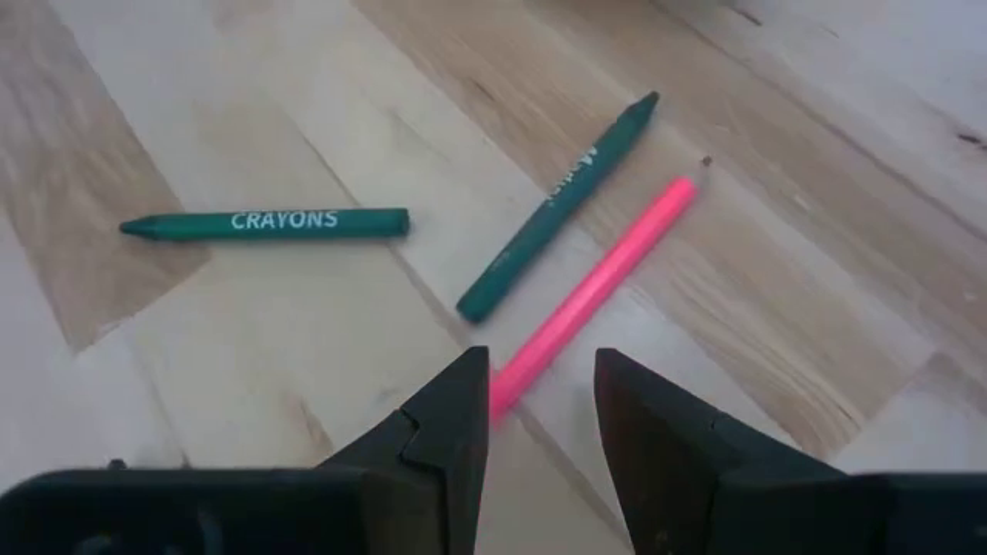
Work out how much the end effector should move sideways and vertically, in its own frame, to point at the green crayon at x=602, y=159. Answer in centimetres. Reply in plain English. In gripper coordinates, pointing the fingers straight at the green crayon at x=602, y=159 calls for a shift of 2.0 centimetres right and 3.8 centimetres up.
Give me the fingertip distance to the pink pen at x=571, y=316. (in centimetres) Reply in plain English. The pink pen at x=571, y=316 sits 2.3 centimetres from the gripper's fingertips.
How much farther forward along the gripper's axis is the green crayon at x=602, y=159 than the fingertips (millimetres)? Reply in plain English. Along the tool axis, the green crayon at x=602, y=159 sits beyond the tool tip by 50 millimetres.
